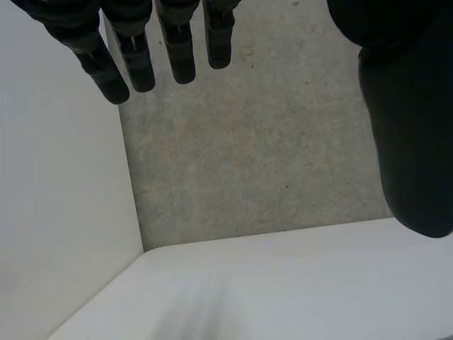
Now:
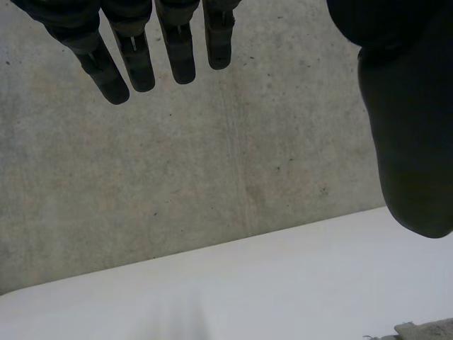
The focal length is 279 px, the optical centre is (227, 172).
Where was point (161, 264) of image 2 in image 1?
[295, 236]
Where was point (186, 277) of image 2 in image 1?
[332, 249]
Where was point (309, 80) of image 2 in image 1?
out of view
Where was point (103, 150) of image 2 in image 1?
[239, 121]
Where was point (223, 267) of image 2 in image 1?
[373, 244]
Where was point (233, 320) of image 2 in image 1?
[421, 297]
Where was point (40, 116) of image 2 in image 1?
[185, 90]
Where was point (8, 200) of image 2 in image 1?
[158, 167]
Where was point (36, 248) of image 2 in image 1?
[179, 211]
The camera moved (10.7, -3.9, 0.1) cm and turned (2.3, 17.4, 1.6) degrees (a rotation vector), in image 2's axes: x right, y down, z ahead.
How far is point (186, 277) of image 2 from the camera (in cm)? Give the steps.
Same point in image 1: (332, 249)
Lens distortion: small
Corrected for the turn = (332, 249) rotated by (-2.3, -17.4, -1.6) degrees = (245, 254)
Disparity in x = 245 - 186 = 59 px
Pixels from centre = 245 - 227 = 18 px
Depth = (focal length * move right - pixels from centre * move ahead) / disparity = (279 * 10.7 - 18 * 0.1) / 59 = (2985.3 - 1.8) / 59 = 2983.5 / 59 = 50.6 cm
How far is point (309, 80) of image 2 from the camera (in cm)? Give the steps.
Same point in image 1: out of view, so can't triangulate
Estimated depth ~ 69.2 cm
